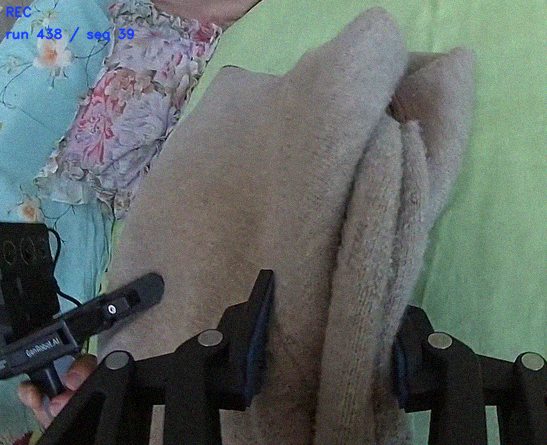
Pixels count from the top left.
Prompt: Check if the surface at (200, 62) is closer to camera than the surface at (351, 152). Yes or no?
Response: No

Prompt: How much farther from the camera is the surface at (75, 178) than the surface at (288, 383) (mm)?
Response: 467 millimeters

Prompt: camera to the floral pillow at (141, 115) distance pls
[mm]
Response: 559 millimeters

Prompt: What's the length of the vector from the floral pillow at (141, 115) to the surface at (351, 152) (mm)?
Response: 567 millimeters

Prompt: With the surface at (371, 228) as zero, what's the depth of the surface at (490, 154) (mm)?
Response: 27 millimeters

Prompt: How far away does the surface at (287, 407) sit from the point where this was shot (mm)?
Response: 89 millimeters

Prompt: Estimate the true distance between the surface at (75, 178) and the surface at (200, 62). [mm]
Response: 348 millimeters

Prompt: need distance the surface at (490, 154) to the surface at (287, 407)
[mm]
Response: 133 millimeters

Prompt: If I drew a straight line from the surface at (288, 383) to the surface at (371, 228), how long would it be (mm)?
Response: 55 millimeters

